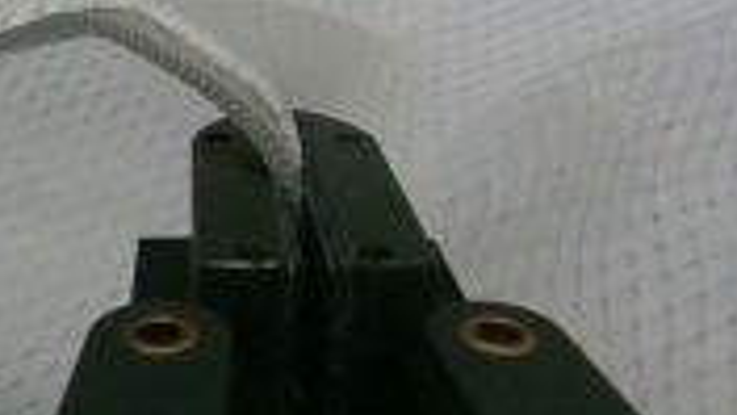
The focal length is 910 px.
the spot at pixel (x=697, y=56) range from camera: 9.3 inches
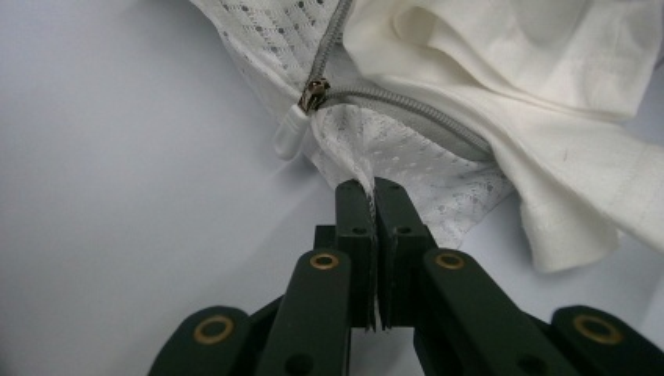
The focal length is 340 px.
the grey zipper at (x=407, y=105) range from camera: 4.8 inches
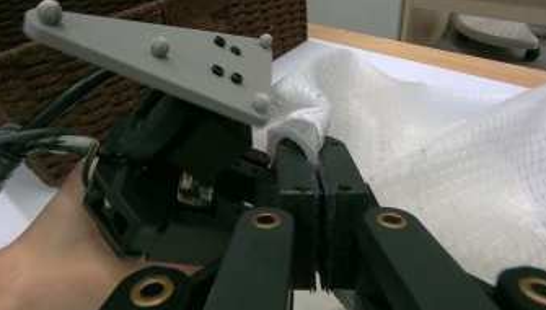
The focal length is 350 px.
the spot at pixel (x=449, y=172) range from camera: 8.8 inches
